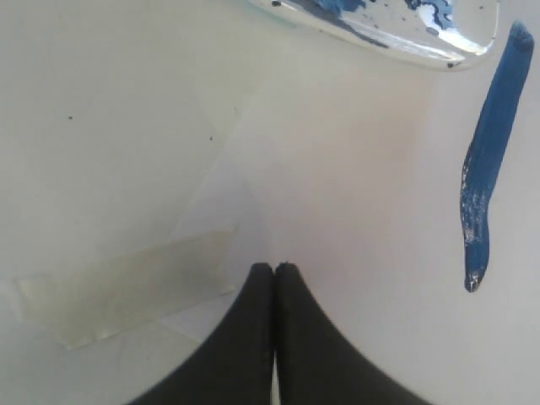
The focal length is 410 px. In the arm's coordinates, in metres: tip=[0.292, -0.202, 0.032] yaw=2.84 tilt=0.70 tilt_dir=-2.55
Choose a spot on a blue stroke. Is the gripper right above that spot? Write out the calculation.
Blue stroke: at (488, 161)
Where the gripper would land: (273, 294)
Gap right in the picture ≈ 0.098 m
Gap up in the picture ≈ 0.048 m
Picture right, in the arm's axes = (cos(yaw), sin(yaw)) = (cos(2.84), sin(2.84)) = (-0.955, 0.297)
Picture up, in the arm's axes = (-sin(yaw), cos(yaw)) = (-0.297, -0.955)
Move = gap right · picture right + gap up · picture up = 0.098 · (-0.955, 0.297) + 0.048 · (-0.297, -0.955) = (-0.108, -0.017) m
Target = tip + move = (0.292, -0.202) + (-0.108, -0.017) = (0.184, -0.219) m
Distance to move = √((-0.108)² + (-0.017)²) = 0.109 m
Lined up (within 0.02 m)? 0.109 ≥ 0.02, so no
